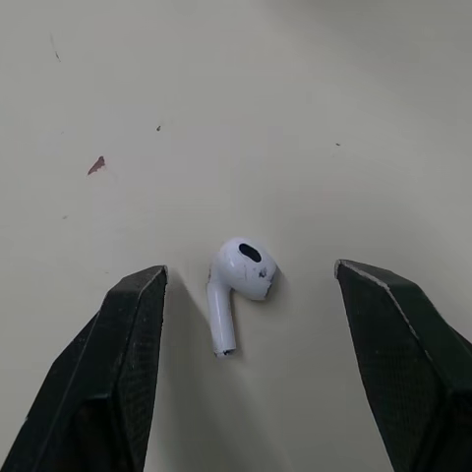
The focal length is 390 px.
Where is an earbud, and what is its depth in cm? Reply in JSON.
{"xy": [238, 279], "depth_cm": 9.8}
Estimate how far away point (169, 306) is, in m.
0.105
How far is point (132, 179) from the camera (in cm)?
11.9
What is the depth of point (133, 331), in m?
0.070
